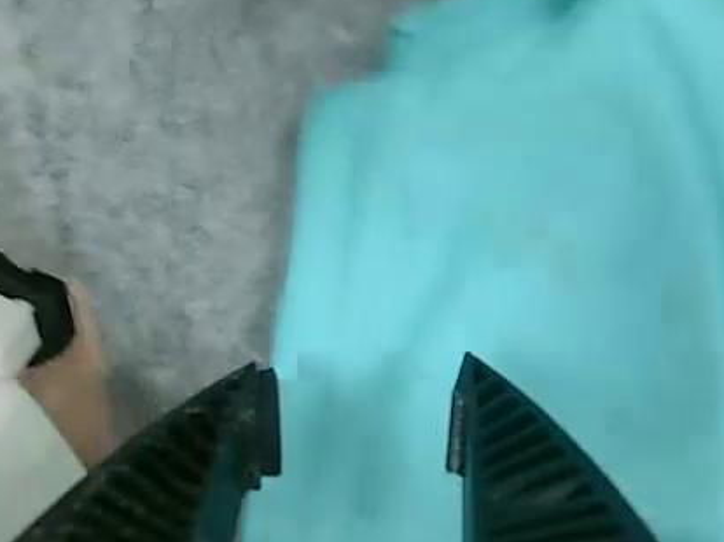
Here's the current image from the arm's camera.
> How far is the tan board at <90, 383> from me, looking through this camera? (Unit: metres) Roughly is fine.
approximately 0.16 metres
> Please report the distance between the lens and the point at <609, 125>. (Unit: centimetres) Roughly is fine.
approximately 13 centimetres
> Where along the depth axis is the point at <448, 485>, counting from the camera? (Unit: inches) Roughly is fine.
approximately 7 inches
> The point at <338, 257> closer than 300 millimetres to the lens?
yes
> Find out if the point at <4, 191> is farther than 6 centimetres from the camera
yes
